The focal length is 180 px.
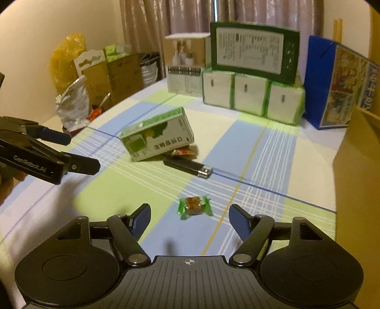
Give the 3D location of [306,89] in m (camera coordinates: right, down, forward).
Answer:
(0.297, -0.191, 0.356)

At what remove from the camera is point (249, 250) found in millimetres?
62

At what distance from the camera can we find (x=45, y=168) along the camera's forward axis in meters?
0.116

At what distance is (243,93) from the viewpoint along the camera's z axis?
0.386m

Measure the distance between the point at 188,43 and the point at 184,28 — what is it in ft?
3.733

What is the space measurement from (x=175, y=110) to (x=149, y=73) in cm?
131.1

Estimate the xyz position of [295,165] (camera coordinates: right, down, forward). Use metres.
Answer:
(0.188, 0.002, 0.277)

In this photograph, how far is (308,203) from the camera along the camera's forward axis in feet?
0.714

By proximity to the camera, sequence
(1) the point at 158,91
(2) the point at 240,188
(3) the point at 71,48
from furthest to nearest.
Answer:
(3) the point at 71,48 → (1) the point at 158,91 → (2) the point at 240,188

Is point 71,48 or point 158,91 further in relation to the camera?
point 71,48

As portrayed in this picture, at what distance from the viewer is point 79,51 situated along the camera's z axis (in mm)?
1015

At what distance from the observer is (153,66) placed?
4.409ft

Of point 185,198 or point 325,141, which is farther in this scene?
point 325,141

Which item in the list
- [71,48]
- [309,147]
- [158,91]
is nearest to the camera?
[309,147]

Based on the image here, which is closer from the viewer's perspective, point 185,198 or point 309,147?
point 185,198

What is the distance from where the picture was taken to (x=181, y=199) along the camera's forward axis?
230mm

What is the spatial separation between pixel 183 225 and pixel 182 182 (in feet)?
0.237

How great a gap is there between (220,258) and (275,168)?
25.7cm

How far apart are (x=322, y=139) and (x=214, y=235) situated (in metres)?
0.337

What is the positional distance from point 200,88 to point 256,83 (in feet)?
0.563

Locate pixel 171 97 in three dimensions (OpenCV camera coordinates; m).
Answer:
(-0.058, -0.203, 0.507)

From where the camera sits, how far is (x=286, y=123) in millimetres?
374

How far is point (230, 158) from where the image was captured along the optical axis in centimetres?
30.1
